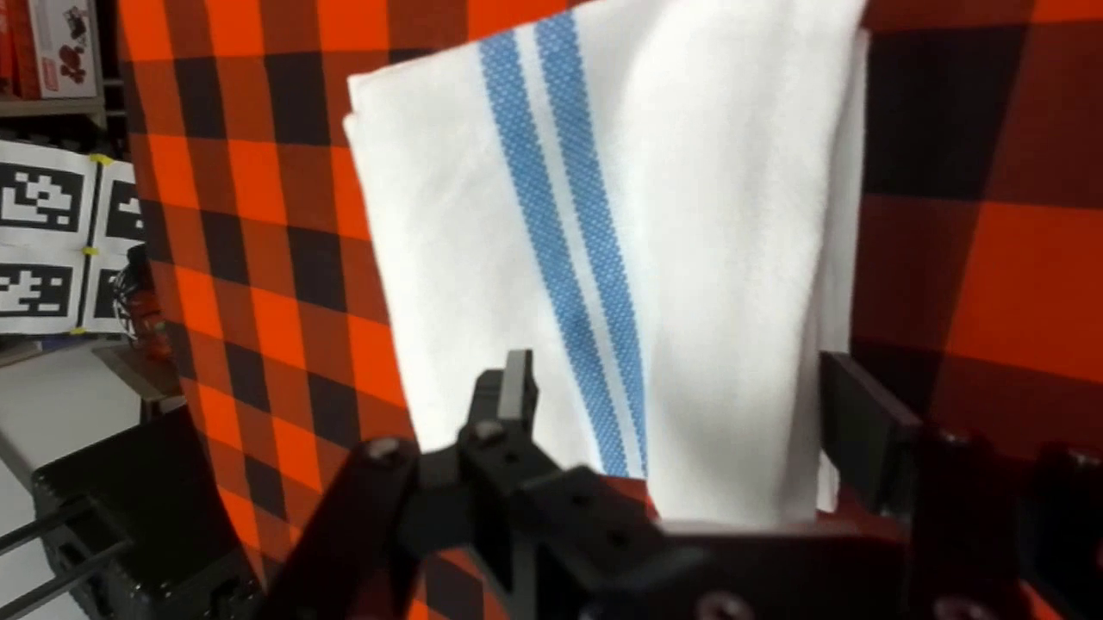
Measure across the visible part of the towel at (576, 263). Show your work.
Physical size ≈ 15.3 cm
Opposite edges: (377, 263), (851, 263)
Apparent size = 851 − 377 = 474 px
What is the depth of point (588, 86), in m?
0.168
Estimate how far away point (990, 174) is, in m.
0.151
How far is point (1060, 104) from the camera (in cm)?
14.1
